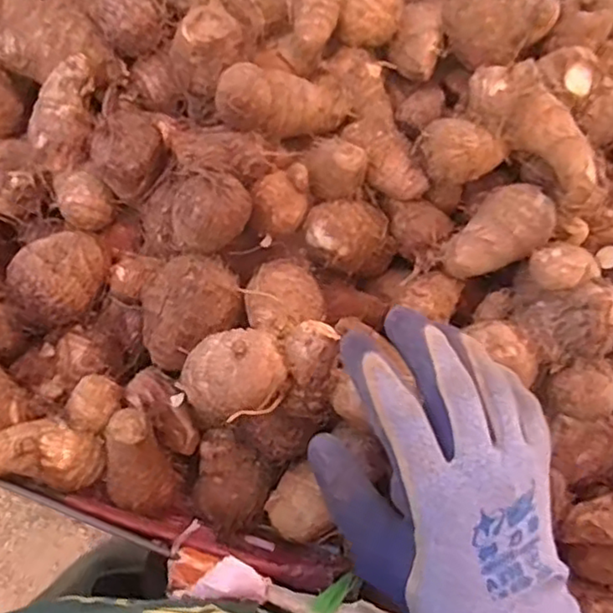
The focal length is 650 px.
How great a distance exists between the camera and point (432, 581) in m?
0.271

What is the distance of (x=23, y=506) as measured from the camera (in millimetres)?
1291

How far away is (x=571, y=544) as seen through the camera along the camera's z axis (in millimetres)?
431

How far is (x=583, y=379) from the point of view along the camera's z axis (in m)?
0.378

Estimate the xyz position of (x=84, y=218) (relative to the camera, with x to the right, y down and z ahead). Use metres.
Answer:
(-0.135, -0.054, 0.398)

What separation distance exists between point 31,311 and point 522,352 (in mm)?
286

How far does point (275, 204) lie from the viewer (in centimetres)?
40.2

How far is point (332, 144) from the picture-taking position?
15.98 inches

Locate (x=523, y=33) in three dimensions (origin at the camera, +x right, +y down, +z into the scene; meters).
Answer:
(0.143, -0.180, 0.430)

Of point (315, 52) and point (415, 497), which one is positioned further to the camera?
point (315, 52)

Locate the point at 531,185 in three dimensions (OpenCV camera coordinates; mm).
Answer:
(140, -75, 405)

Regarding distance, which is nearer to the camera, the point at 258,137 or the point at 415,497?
the point at 415,497

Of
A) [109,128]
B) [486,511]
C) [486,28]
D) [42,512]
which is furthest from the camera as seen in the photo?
[42,512]

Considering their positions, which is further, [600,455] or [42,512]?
[42,512]

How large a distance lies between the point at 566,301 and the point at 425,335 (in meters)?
0.117

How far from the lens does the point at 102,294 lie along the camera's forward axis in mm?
411

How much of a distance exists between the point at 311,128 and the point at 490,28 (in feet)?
0.434

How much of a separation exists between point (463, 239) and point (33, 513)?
1.187m

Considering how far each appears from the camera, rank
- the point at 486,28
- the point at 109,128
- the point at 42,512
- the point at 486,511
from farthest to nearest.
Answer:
the point at 42,512 > the point at 486,28 > the point at 109,128 > the point at 486,511

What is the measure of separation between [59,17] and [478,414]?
13.62 inches

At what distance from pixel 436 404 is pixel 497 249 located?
155 mm

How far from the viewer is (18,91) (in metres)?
0.430

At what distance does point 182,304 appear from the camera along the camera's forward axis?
14.65 inches
